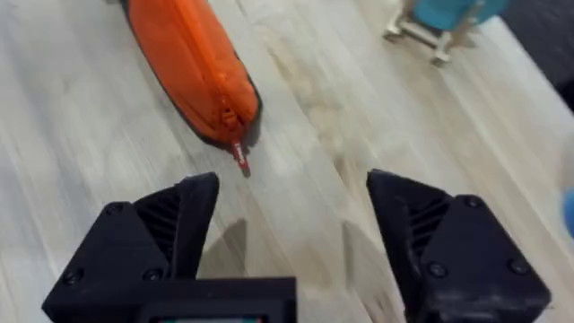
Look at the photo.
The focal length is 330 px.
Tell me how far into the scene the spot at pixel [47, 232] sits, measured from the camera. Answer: about 30.2 cm
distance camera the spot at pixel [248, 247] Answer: about 32.2 cm
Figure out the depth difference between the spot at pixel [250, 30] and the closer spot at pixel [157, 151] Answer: about 5.2 cm
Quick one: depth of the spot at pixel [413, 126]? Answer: about 38.3 cm
